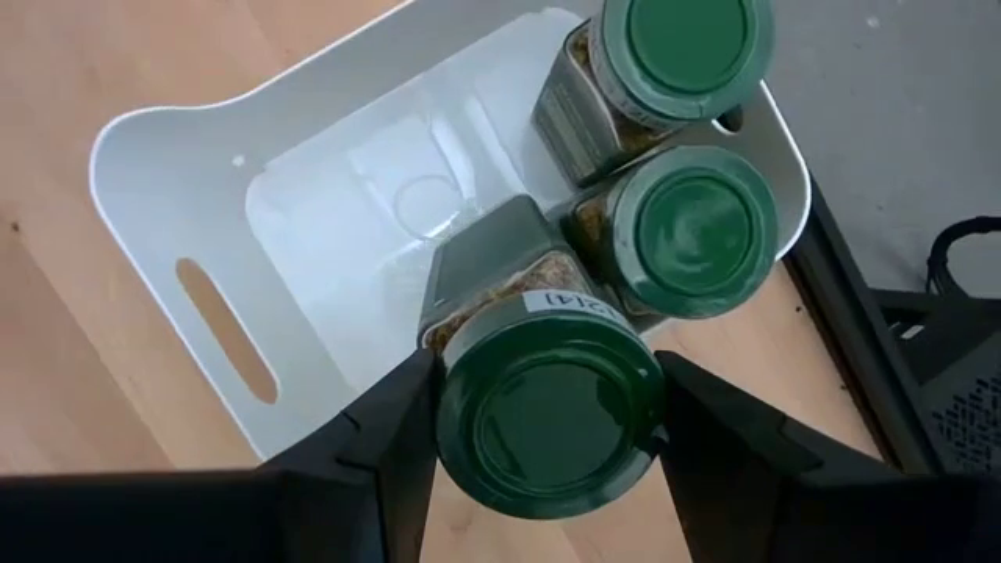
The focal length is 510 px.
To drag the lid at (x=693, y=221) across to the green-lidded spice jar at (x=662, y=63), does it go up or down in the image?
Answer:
up
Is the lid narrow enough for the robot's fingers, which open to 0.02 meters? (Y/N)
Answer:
N.
